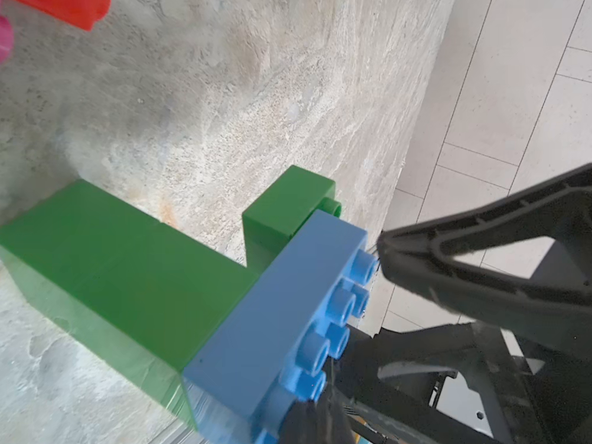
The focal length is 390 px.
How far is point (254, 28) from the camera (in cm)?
17.9
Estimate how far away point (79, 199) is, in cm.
12.3
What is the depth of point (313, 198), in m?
0.136
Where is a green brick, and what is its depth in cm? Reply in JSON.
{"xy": [301, 192], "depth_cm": 13.8}
